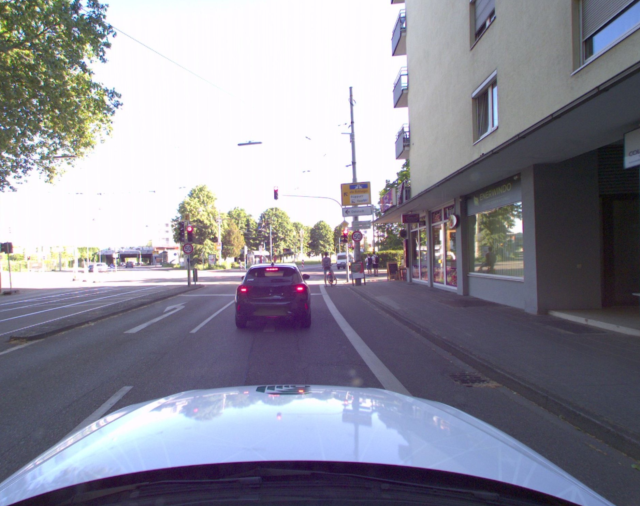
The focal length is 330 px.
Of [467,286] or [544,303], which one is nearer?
[544,303]

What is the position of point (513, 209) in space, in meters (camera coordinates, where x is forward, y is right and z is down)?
(9.79, 5.16, -1.17)

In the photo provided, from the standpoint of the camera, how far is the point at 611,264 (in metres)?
7.98

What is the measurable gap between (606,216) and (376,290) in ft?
24.3

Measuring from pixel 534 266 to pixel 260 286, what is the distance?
5.91 metres

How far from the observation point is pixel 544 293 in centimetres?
770

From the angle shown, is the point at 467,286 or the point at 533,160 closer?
the point at 533,160

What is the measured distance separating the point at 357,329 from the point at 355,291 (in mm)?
7564

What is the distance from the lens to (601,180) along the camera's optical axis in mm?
7990

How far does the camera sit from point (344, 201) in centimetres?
1795

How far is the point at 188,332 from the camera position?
6.67 meters

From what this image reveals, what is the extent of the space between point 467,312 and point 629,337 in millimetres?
2808

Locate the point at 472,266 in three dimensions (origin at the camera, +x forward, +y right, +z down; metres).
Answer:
(11.27, 4.74, 0.45)

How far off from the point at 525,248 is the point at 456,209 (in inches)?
149

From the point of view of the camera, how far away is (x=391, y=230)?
137 ft

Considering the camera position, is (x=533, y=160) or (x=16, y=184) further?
(x=16, y=184)

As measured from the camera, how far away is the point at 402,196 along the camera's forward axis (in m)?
17.0

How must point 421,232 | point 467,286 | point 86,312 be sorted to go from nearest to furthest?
1. point 86,312
2. point 467,286
3. point 421,232

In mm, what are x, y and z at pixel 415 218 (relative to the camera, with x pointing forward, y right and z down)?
(14428, 3852, -1402)

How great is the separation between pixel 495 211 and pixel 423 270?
17.4 feet

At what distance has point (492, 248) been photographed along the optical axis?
430 inches

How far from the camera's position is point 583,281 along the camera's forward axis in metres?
7.72

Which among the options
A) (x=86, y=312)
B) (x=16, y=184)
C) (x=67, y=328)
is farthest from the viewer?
(x=16, y=184)
